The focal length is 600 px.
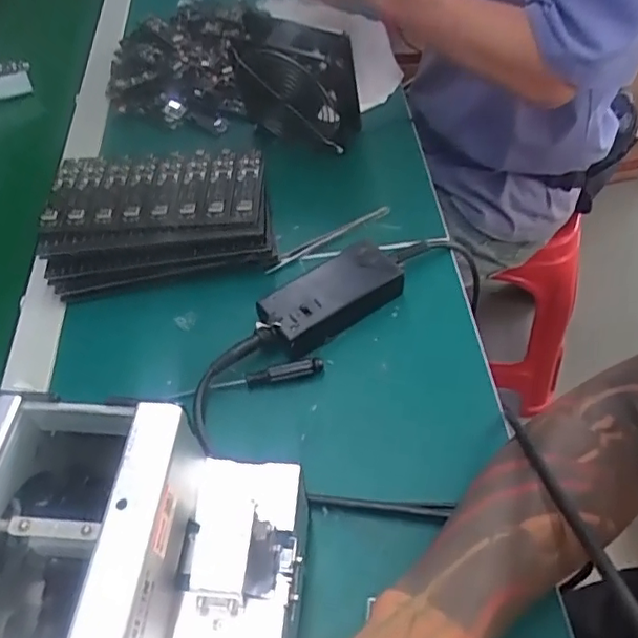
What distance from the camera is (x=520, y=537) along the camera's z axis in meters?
0.316

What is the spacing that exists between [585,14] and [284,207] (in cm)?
35.5

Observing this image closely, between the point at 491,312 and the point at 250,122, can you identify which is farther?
the point at 491,312

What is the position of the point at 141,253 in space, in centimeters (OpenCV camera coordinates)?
(-15.4, -5.7, 52.2)

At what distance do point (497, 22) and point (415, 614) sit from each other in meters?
0.512

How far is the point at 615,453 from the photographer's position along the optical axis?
1.187 ft

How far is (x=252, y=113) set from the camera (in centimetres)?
64.3

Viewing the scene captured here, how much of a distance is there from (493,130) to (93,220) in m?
0.474

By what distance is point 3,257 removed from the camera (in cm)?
84.9

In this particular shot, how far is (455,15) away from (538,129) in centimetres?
18.9

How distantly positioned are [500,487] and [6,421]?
10.52 inches

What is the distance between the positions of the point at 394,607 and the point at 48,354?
37.8cm

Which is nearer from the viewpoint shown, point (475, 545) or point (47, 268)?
point (475, 545)

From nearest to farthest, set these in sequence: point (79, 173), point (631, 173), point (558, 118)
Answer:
point (79, 173) < point (558, 118) < point (631, 173)

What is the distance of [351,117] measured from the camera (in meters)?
0.616

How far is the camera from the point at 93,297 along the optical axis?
53.4cm

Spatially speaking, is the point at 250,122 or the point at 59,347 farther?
the point at 250,122

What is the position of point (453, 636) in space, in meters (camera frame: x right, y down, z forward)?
(0.061, 0.144, 0.274)

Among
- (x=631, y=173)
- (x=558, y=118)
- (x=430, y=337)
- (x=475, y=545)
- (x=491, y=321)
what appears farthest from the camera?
(x=631, y=173)

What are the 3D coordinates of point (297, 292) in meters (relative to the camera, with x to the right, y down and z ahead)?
(-0.017, -0.021, 0.481)

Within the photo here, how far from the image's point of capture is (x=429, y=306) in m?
0.511

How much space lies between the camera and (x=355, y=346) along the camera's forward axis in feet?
1.594

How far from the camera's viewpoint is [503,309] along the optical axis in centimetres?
132.6
